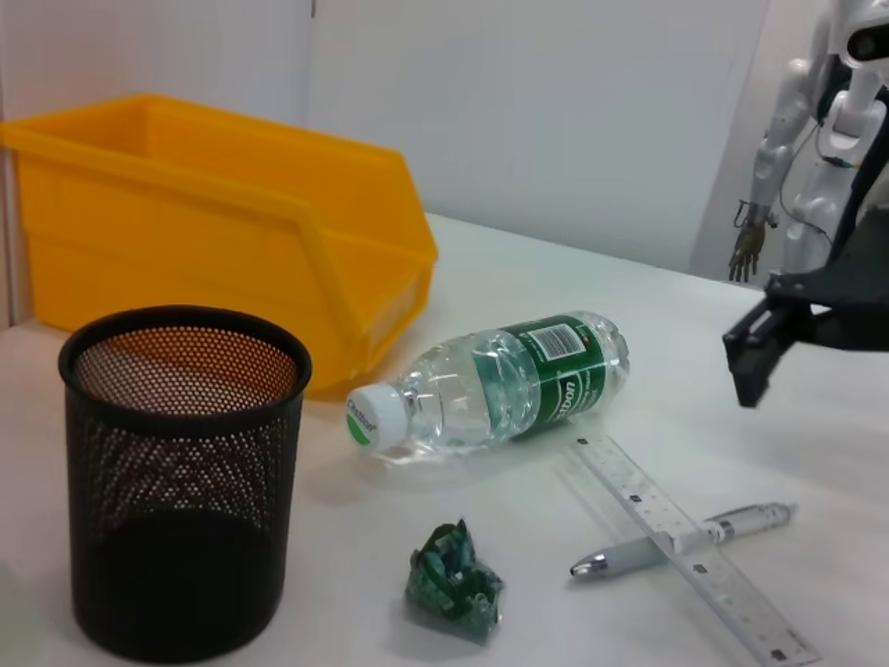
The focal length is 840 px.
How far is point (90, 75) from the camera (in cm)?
51.3
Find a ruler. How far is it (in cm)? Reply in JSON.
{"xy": [684, 555], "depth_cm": 39.1}
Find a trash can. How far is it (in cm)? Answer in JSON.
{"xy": [210, 209], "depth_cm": 42.6}
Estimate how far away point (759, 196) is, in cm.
222.4
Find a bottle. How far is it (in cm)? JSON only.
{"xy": [493, 382], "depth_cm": 42.7}
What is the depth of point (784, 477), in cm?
47.7
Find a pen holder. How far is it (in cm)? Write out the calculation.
Pixel: (182, 487)
Opposite edges: (68, 484), (292, 484)
Size in the image = 292 - 68 = 224 px
Actual size ≈ 7.3 cm
Depth = focal length × actual size / size in the image = 840 × 7.3 / 224 = 27.4 cm
